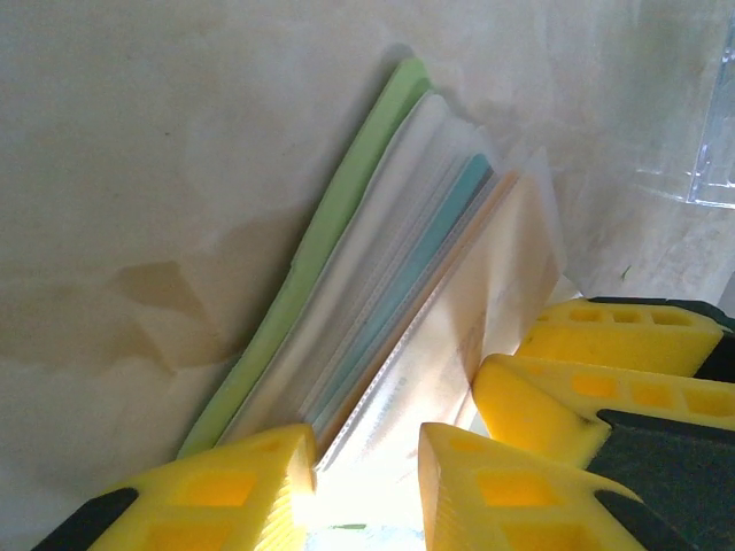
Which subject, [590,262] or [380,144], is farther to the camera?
[590,262]

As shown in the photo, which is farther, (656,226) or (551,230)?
(656,226)

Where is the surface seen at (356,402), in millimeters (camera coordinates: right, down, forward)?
(-1, 27, 99)

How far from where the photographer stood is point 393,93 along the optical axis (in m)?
0.085

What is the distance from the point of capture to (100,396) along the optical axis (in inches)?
2.70

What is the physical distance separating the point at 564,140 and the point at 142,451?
13.6 cm

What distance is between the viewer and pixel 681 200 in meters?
0.246

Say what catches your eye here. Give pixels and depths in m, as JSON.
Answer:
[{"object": "green cover", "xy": [334, 230], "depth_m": 0.086}]

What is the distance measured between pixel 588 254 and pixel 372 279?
0.128 meters

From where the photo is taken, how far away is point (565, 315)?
0.479 feet

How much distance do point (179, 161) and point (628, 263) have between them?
22.6cm

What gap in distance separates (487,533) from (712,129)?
0.264 meters

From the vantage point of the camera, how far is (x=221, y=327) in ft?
0.258

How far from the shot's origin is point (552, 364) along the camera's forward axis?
0.118 meters

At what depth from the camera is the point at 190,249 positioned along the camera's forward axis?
70 millimetres

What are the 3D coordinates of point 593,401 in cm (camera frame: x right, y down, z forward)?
(5.4, 2.8, 10.3)

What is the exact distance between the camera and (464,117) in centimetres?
10.1

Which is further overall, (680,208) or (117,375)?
(680,208)
